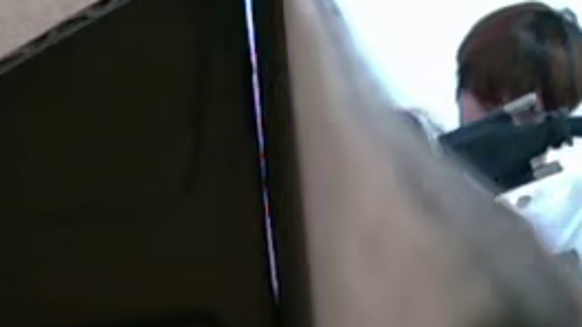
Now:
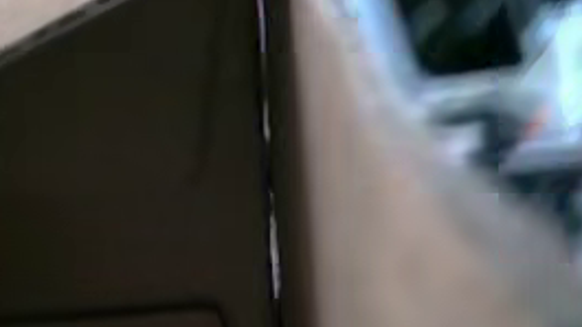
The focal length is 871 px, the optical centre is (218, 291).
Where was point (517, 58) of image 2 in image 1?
out of view
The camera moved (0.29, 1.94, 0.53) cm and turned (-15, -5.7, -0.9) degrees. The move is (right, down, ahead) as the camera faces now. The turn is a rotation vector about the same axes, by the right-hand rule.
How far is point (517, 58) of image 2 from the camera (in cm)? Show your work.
In image 1: out of view, so can't triangulate
Depth ≈ 22.2 cm
